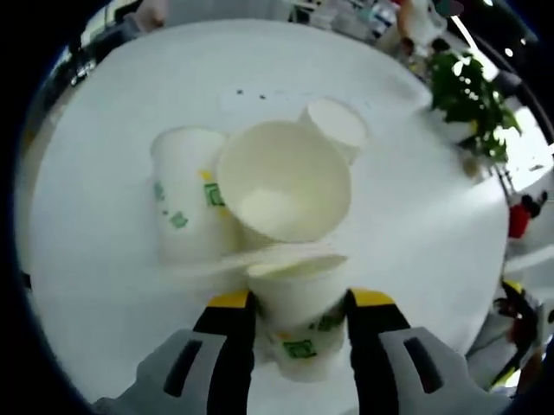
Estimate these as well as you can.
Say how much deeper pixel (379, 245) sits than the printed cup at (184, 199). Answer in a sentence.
The front-to-back separation from the printed cup at (184, 199) back to pixel (379, 245) is 9.8 cm.
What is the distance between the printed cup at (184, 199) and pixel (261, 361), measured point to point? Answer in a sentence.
Pixel (261, 361) lies at a distance from the printed cup at (184, 199) of about 14.6 cm.
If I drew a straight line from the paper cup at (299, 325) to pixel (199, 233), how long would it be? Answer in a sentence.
The distance from the paper cup at (299, 325) to pixel (199, 233) is 7.8 cm.
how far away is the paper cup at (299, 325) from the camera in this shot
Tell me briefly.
The depth at the paper cup at (299, 325) is 8.7 cm.
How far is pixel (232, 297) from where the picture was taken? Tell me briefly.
The camera is separated from pixel (232, 297) by 9.3 cm.
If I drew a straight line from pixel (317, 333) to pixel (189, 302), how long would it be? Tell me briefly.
As the crow flies, pixel (317, 333) to pixel (189, 302) is 10.7 cm.
